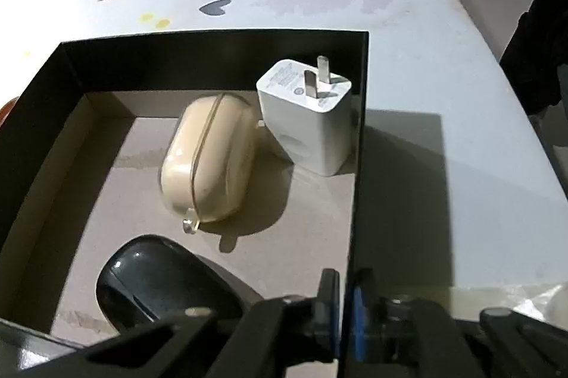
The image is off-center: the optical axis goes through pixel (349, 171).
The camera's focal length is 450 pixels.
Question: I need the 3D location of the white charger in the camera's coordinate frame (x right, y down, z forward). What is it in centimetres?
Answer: (-2.1, -3.2, 20.9)

